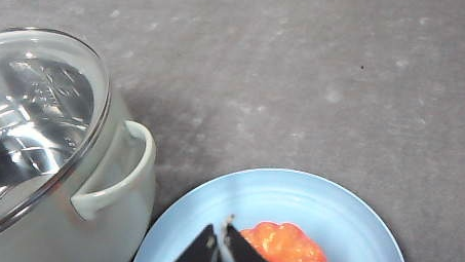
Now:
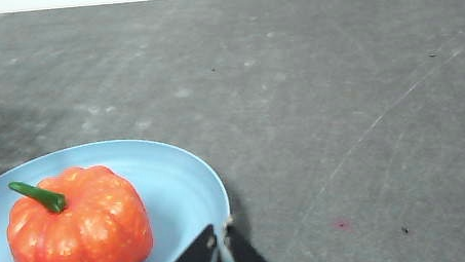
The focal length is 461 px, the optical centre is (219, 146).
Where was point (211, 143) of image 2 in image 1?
[370, 171]
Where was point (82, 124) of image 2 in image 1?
[237, 125]
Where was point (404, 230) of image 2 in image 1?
out of view
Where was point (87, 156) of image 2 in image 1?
[256, 180]
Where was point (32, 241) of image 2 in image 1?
out of view
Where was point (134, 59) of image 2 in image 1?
[276, 40]
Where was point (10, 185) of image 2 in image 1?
hidden
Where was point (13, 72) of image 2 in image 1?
[157, 42]
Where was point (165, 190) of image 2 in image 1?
[332, 227]
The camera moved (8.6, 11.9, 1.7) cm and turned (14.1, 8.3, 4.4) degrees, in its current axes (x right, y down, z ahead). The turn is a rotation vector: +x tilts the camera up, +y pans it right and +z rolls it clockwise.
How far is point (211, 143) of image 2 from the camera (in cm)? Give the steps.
In image 1: (370, 171)
Lens distortion: small
Without the rotation = (370, 171) rotated by (-14.1, -8.3, -4.4) degrees = (309, 276)
Shift in y = 276 - 143 = 133 px
Pixels from centre = 276 - 146 = 130 px
Depth = (focal length * move down - pixels from centre * move ahead) / shift = (461 * 11.9 - 130 * 1.7) / 133 = (5485.9 - 221) / 133 = 5264.9 / 133 = 39.6 cm
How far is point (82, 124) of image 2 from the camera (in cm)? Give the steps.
In image 1: (237, 125)
Lens distortion: small
Without the rotation = (237, 125) rotated by (-14.1, -8.3, -4.4) degrees = (172, 241)
Shift in y = 241 - 124 = 117 px
Pixels from centre = 241 - 146 = 95 px
Depth = (focal length * move down - pixels from centre * move ahead) / shift = (461 * 11.9 - 95 * 1.7) / 117 = (5485.9 - 161.5) / 117 = 5324.4 / 117 = 45.5 cm
